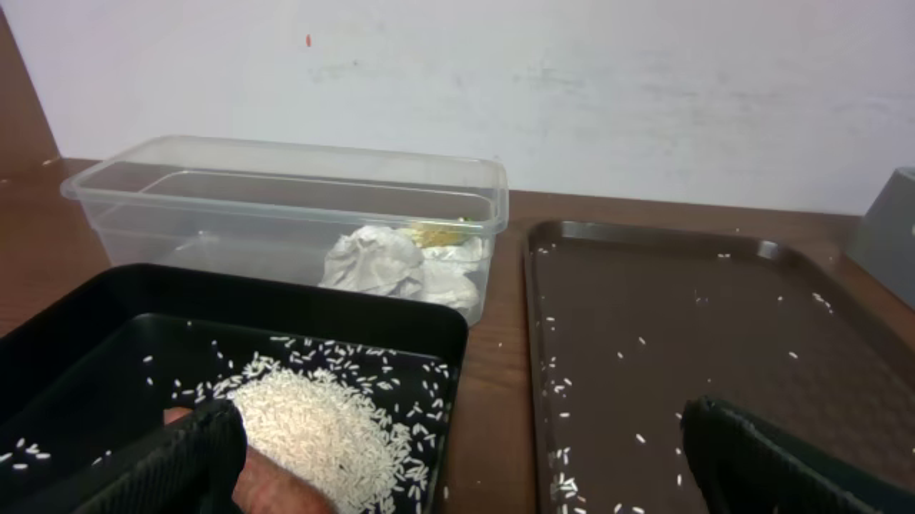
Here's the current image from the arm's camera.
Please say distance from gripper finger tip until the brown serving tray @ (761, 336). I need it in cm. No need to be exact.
38cm

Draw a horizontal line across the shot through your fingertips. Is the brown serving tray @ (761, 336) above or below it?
above

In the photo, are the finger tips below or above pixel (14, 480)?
above

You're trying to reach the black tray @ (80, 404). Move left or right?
left

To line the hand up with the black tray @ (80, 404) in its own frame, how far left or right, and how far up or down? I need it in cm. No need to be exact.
left by 23cm and down by 13cm

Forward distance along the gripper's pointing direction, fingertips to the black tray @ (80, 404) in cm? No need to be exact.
14cm

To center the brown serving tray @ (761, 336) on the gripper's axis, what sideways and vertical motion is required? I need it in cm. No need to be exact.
right by 25cm and down by 15cm

